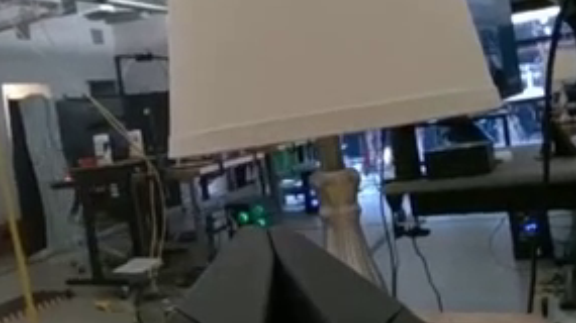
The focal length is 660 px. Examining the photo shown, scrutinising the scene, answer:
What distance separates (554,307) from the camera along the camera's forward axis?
0.831m

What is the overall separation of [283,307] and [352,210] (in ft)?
1.471

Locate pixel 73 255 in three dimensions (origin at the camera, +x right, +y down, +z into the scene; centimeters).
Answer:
(-178.4, 78.3, 529.6)

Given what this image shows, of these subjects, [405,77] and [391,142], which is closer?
[405,77]

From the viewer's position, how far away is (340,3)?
42.5 centimetres

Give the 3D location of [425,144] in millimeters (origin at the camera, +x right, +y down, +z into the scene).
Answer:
(258, -34, 1308)

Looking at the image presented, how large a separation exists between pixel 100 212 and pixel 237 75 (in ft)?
15.682

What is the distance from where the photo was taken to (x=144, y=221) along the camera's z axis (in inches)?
195.45

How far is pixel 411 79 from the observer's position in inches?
16.70

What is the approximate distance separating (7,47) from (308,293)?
605.7 centimetres

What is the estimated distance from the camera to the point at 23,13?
18.233 feet

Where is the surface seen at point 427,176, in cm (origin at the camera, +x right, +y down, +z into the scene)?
(25.4, 2.7, 127.1)

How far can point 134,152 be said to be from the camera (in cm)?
498.0

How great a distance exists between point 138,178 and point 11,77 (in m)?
1.679

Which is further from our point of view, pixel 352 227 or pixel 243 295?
pixel 352 227

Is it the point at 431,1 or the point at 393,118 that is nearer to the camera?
the point at 393,118

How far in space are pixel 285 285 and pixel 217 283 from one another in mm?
10

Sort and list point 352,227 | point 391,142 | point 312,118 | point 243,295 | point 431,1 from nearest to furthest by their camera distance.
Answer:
point 243,295, point 312,118, point 431,1, point 352,227, point 391,142

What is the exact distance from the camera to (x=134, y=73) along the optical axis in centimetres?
578.4

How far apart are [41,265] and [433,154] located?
15.675 feet

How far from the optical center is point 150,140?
5119 mm

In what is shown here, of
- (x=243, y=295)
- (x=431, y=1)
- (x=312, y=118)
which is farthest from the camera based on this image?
(x=431, y=1)

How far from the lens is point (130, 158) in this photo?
4929mm
